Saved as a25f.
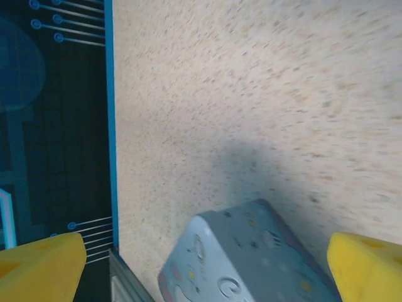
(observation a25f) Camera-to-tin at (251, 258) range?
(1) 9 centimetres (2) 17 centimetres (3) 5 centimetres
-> 2
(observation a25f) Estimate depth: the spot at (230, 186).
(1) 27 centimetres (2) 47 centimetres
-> 1
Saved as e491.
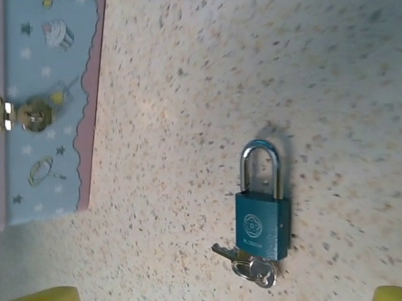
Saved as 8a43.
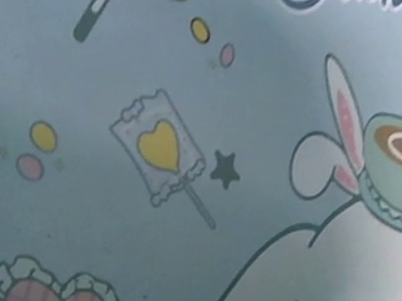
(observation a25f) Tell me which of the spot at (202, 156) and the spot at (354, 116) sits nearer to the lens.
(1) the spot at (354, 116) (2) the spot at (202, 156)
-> 1
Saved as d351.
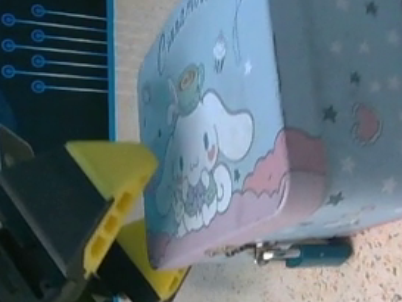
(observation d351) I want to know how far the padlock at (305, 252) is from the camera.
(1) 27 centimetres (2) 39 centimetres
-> 1
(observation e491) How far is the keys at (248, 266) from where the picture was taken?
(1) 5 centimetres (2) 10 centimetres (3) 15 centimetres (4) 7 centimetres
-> 3
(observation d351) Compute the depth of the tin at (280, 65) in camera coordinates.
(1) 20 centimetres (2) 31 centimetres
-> 1
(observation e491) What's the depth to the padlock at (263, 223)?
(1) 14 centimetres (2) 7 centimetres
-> 1
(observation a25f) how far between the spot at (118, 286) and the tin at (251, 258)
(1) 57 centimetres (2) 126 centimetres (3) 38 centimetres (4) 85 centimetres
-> 1
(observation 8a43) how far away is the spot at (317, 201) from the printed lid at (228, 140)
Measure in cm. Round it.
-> 2 centimetres
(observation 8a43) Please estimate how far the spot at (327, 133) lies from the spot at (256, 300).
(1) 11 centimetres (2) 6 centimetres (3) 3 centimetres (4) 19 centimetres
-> 3
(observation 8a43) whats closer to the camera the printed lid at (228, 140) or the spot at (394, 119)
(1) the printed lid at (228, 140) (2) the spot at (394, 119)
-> 1
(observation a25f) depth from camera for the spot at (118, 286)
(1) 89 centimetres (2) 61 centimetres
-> 2
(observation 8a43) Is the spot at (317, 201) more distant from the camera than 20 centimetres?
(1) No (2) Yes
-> 1
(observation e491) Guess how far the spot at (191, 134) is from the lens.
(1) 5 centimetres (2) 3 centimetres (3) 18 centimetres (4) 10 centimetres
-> 3
